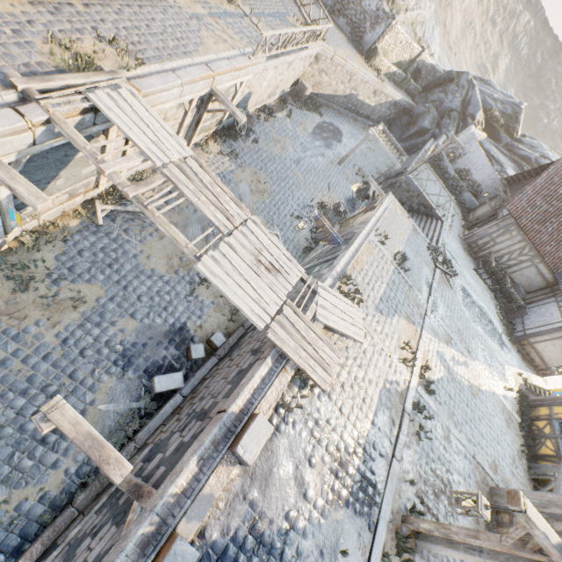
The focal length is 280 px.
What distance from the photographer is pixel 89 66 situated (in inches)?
263

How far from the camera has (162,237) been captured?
9656 millimetres

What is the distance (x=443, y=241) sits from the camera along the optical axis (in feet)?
53.8

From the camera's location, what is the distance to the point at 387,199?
14234 millimetres

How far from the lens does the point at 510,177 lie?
20109 mm

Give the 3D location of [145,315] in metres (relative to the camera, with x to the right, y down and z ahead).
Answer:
(-3.99, 1.02, 8.27)

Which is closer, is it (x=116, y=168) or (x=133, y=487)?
(x=133, y=487)

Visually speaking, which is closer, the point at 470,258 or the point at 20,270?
the point at 20,270

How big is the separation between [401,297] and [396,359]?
287cm

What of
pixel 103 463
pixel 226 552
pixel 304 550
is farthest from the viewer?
pixel 304 550

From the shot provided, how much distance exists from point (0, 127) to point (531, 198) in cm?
2322

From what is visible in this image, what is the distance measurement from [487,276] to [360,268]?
14.0 metres

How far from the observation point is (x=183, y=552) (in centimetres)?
377

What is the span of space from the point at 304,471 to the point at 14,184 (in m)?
7.35

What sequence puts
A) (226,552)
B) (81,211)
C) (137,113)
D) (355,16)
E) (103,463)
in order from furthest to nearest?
(355,16), (81,211), (137,113), (226,552), (103,463)

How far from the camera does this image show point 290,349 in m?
6.41

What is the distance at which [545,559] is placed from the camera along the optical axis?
467cm

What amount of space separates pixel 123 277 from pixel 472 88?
36.2m

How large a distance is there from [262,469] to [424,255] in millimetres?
12684

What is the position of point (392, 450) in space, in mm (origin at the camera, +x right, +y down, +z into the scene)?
(2914, 4422, 7312)

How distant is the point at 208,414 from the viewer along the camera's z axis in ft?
20.0

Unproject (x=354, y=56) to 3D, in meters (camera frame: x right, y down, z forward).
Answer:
(5.88, -17.98, 22.52)

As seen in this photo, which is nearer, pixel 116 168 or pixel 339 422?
pixel 116 168
